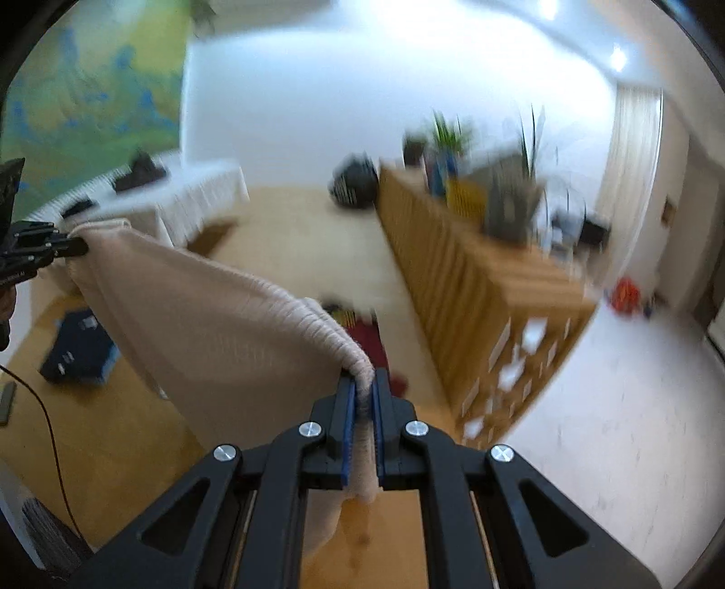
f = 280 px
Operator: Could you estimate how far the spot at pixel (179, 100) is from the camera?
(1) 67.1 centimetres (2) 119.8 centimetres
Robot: (2)
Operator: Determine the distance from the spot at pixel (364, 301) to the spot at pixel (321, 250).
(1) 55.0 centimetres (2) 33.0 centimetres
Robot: (2)
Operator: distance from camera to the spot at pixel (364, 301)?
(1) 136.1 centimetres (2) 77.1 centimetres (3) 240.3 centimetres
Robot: (2)
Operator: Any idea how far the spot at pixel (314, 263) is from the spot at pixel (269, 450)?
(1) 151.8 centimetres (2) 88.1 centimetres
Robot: (2)
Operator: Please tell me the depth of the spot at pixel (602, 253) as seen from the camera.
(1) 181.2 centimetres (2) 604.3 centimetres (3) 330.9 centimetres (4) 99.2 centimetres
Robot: (1)
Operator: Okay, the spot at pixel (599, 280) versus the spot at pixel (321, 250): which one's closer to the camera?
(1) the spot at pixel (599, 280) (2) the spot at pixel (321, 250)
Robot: (2)
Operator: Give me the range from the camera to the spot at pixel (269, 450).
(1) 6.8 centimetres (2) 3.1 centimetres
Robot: (1)
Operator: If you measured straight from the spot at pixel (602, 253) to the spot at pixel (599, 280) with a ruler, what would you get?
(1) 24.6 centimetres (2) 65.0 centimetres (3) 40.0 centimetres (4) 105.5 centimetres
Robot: (1)
